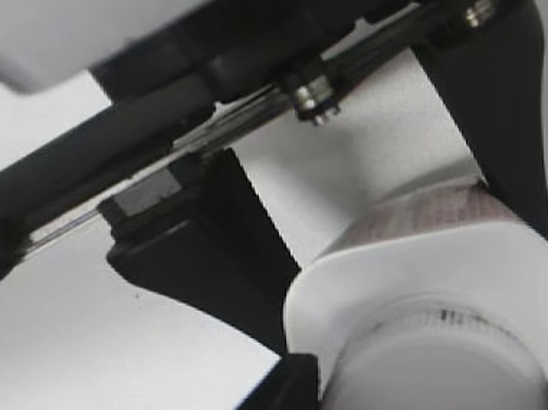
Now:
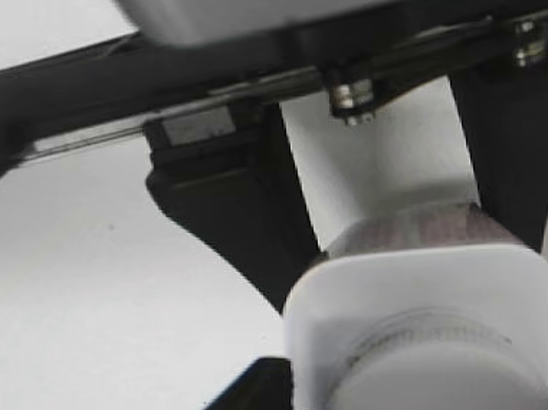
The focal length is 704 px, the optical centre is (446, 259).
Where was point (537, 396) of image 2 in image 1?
[524, 378]
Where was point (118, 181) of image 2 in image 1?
hidden
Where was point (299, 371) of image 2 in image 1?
moved
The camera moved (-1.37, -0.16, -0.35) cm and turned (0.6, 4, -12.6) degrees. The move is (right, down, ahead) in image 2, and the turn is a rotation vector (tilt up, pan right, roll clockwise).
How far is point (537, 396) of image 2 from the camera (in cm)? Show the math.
Same point in image 1: (524, 378)
Lens distortion: small
With the camera's turn undone = (524, 378) rotated by (-0.6, -4, 12.6) degrees = (447, 394)
Shift in x = 447 - 537 = -90 px
Pixels from centre = 447 - 446 = 1 px
Depth = (focal length · move right - pixels from centre · move ahead) / shift = (704 · (-1.37) - 1 · (-0.35)) / (-90) = (-964.48 - (-0.35)) / (-90) = -964.13 / (-90) = 10.7 cm
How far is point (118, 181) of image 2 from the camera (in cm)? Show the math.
Same point in image 1: hidden, so can't triangulate
Depth ≈ 21.9 cm
